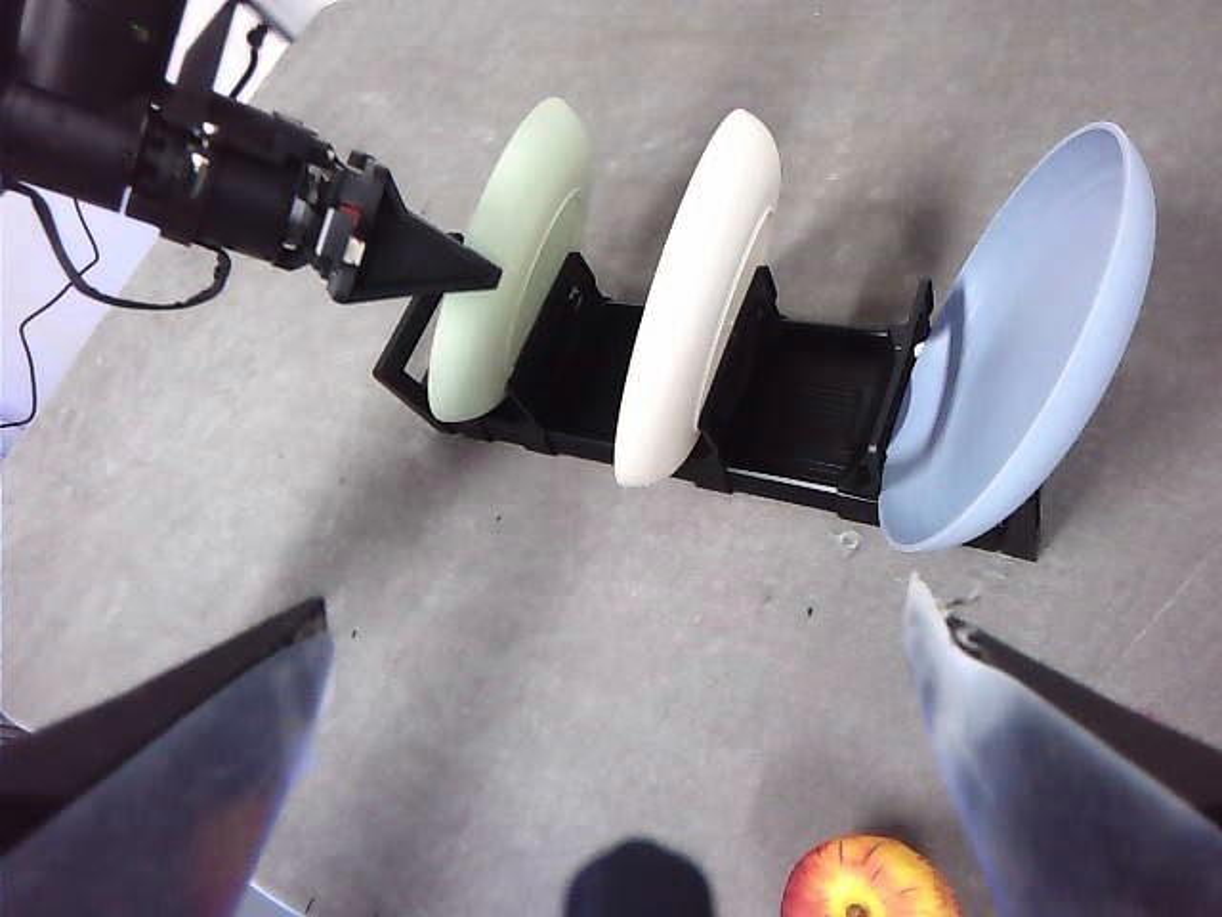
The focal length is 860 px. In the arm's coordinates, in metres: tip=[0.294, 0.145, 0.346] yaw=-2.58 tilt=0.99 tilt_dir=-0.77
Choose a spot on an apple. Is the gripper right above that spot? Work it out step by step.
Apple: pixel (869, 885)
Going straight down, the gripper lands at: (851, 865)
Gap right in the image ≈ 0.005 m
Gap up in the image ≈ -0.008 m
Image right, in the arm's axes = (cos(yaw), sin(yaw)) = (cos(-2.58), sin(-2.58)) = (-0.846, -0.533)
Image up, in the arm's axes = (-sin(yaw), cos(yaw)) = (0.533, -0.846)
Move = gap right × image right + gap up × image up = 0.005 × (-0.846, -0.533) + (-0.008) × (0.533, -0.846) = (-0.008, 0.004) m
New position = tip + move = (0.294, 0.145) + (-0.008, 0.004) = (0.286, 0.149) m
Length of the move = √((-0.008)² + 0.004²) = 0.009 m
Lined up (within 0.02 m)? 0.009 < 0.02, so yes
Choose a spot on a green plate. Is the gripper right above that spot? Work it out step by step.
Green plate: pixel (512, 251)
Going straight down, the gripper lands at: (851, 865)
Gap right in the image ≈ -0.120 m
Gap up in the image ≈ 0.277 m
Image right, in the arm's axes = (cos(yaw), sin(yaw)) = (cos(-2.58), sin(-2.58)) = (-0.846, -0.533)
Image up, in the arm's axes = (-sin(yaw), cos(yaw)) = (0.533, -0.846)
Move = gap right × image right + gap up × image up = -0.120 × (-0.846, -0.533) + 0.277 × (0.533, -0.846) = (0.249, -0.170) m
New position = tip + move = (0.294, 0.145) + (0.249, -0.170) = (0.543, -0.025) m
Length of the move = √(0.249² + (-0.170)²) = 0.301 m
Lined up (within 0.02 m)? 0.301 ≥ 0.02, so no
